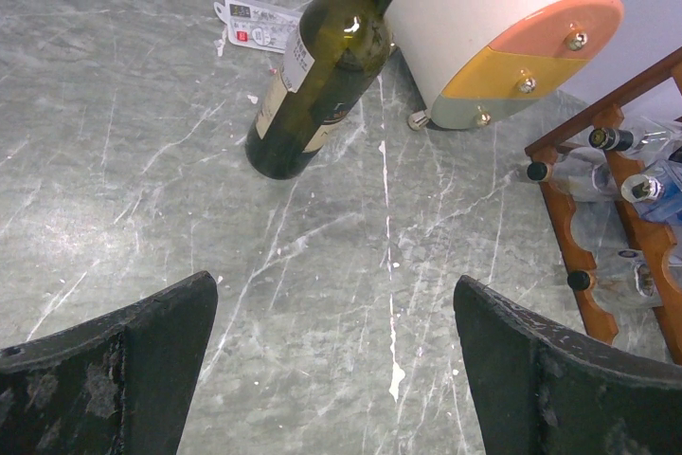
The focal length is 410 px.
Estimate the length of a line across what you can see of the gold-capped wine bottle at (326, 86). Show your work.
Actual span ≈ 6.7 cm
Opposite edges: (283, 63), (355, 102)
Span in pixels = √((355 − 283)² + (102 − 63)²) = 82 px
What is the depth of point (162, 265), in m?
0.372
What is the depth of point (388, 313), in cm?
46.4
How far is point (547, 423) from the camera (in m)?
0.079
